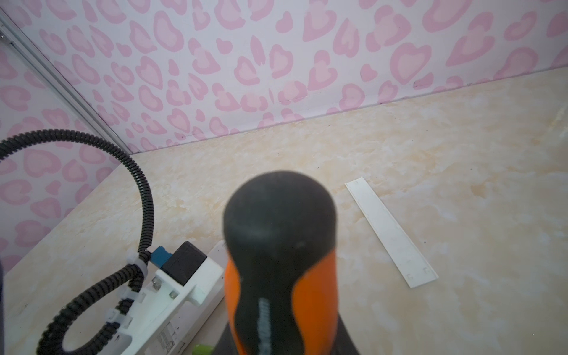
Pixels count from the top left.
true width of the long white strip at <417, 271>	0.030 metres
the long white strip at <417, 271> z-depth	0.203 metres
